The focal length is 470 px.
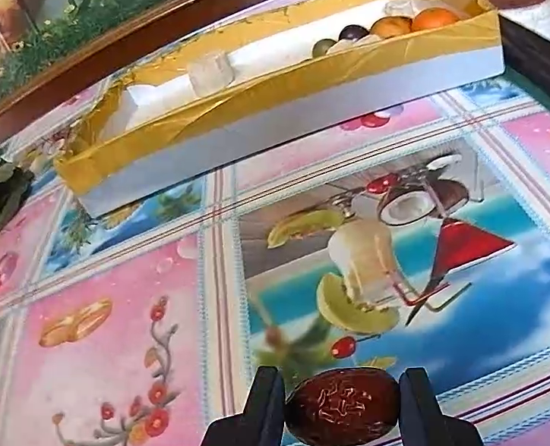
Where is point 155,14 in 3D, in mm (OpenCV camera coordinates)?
(-334, -563, 1143)

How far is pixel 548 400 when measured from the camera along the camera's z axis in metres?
0.115

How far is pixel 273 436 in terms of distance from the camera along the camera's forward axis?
0.320 feet

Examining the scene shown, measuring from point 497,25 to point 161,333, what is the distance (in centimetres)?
25.0

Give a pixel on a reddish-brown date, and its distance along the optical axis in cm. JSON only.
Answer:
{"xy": [342, 409], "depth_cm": 11.1}

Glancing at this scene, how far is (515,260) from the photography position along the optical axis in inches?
6.21

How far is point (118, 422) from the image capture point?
0.569 ft

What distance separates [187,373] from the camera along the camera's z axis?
0.590ft

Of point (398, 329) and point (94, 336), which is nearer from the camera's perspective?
point (398, 329)

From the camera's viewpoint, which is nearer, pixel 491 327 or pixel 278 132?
pixel 491 327

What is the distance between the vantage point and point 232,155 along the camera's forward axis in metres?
0.284

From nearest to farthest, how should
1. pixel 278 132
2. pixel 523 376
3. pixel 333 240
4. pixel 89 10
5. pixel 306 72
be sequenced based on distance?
pixel 523 376 < pixel 333 240 < pixel 306 72 < pixel 278 132 < pixel 89 10

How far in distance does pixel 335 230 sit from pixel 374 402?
107mm

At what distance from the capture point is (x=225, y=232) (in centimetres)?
23.7

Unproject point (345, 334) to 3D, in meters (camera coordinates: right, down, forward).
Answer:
(0.025, 0.041, 0.165)

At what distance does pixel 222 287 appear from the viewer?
0.210m

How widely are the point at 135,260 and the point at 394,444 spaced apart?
0.174m

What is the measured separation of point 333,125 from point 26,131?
458 millimetres

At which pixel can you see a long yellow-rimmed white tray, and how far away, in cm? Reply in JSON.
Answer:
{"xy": [268, 100], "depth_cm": 25.9}
